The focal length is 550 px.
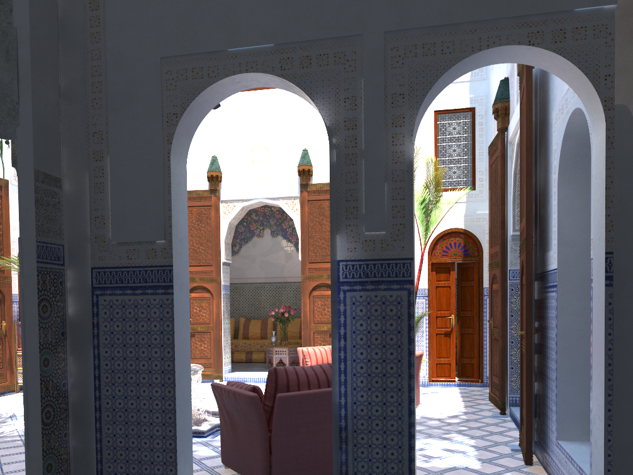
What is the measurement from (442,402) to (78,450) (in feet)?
12.6

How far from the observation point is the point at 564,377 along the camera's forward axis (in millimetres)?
2887

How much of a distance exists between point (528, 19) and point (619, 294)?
3.77ft

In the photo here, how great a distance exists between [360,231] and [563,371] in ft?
4.97

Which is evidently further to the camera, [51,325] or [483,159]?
[483,159]

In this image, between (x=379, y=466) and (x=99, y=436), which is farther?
(x=99, y=436)

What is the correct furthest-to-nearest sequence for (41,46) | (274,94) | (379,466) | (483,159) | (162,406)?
(274,94)
(483,159)
(41,46)
(162,406)
(379,466)

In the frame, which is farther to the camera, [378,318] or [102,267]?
[102,267]

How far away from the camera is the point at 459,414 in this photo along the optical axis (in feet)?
15.8

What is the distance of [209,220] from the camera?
7292 mm

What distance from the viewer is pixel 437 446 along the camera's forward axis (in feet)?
12.2

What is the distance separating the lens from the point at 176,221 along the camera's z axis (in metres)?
2.30

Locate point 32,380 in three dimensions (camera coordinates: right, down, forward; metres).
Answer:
(-1.15, 0.57, 2.17)

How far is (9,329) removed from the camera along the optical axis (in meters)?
6.40

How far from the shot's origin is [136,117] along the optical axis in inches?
98.6

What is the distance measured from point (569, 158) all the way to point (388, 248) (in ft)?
4.48

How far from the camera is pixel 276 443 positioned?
2803mm

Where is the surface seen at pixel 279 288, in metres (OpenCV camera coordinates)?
(-0.63, 0.87, 9.45)

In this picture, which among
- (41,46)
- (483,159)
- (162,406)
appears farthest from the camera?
(483,159)

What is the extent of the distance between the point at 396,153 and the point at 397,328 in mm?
691

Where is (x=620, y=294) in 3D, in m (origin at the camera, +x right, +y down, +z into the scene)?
(1.27, 0.24, 2.29)

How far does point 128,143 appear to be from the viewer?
2.50 m

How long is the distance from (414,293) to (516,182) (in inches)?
123
